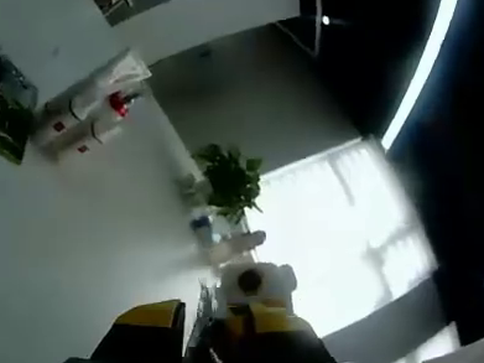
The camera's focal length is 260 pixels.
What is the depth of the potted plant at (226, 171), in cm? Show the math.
Real size ≈ 32.1 cm
Edges: (223, 216), (229, 147)
Apparent size = √((229 − 223)² + (216 − 147)²) = 69 px
Depth = focal length × real size ÷ apparent size = 260 × 32.1 ÷ 69 = 121.0 cm
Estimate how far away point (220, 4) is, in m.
2.245
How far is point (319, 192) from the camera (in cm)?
247.8
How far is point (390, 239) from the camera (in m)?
2.172
